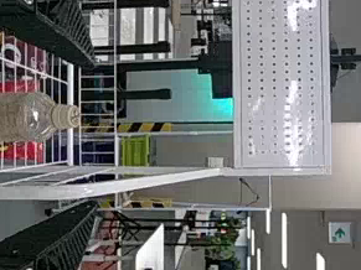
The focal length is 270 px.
Let me know the depth of the point at <233, 203>. [m] -> About 2.10 meters
Let me know the depth of the point at <195, 161>. [m] -> About 2.19 meters
Let me know the depth of the point at <207, 102>. [m] -> About 2.26 meters
Let me know the depth of the point at <98, 268>. [m] -> About 2.59 meters
Let me know the depth of the point at <185, 36>. [m] -> About 7.37 meters
Let me know the depth of the point at <356, 11>. [m] -> About 2.82 meters
What is the depth value of the point at <31, 193>? [m] -> About 0.32 meters
